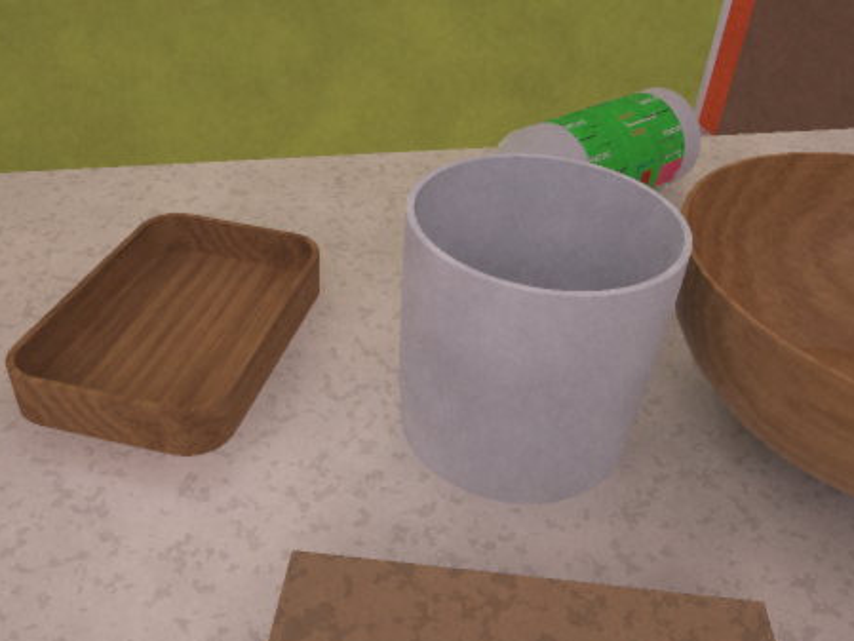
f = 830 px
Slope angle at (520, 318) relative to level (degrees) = 90
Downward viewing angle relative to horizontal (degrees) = 36
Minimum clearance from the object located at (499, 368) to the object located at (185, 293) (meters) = 0.050
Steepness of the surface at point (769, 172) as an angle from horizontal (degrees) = 88
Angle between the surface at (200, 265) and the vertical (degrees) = 90
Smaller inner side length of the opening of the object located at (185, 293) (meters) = 0.073
